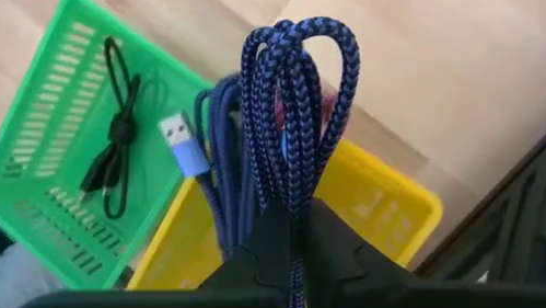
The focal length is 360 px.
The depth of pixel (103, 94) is 25.0cm.
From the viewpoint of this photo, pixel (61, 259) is 21.4cm away.
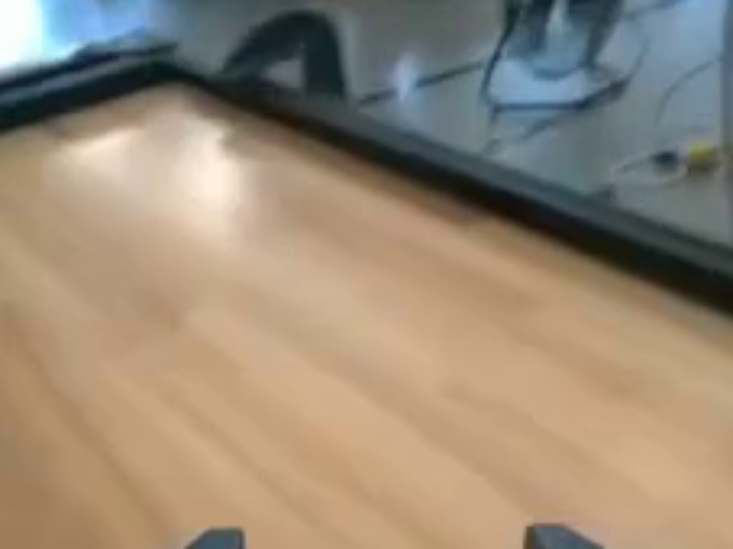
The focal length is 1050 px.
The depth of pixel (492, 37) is 397.2cm.
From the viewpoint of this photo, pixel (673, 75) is 333.4cm away.
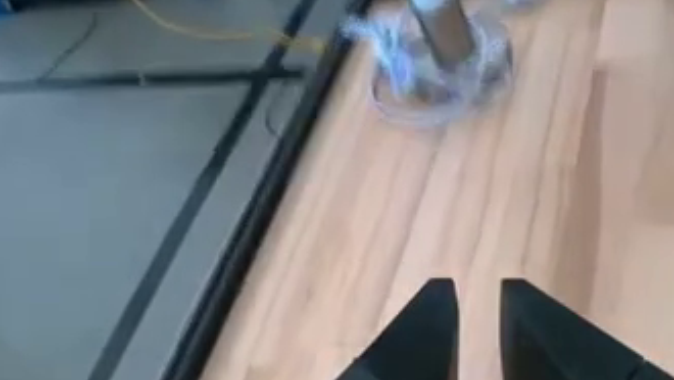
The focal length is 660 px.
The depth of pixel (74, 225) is 221.3cm.
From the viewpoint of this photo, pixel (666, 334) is 37.7cm away.
